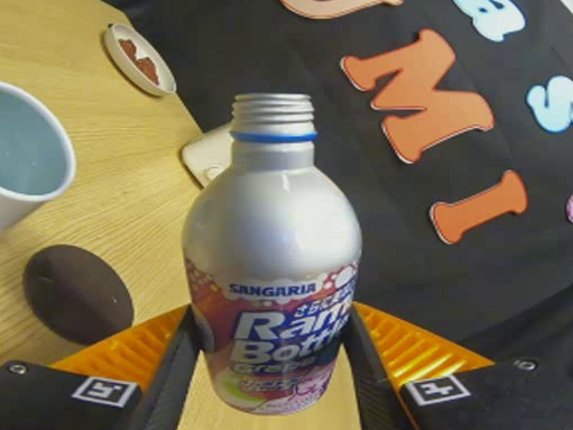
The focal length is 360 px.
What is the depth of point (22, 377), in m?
0.066
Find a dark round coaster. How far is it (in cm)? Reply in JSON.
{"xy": [75, 289], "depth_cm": 24.6}
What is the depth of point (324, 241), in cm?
11.2
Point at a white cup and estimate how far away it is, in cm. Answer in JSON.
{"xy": [6, 146], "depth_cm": 18.9}
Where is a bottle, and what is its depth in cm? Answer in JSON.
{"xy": [269, 230], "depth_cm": 10.9}
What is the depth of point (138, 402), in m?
0.070
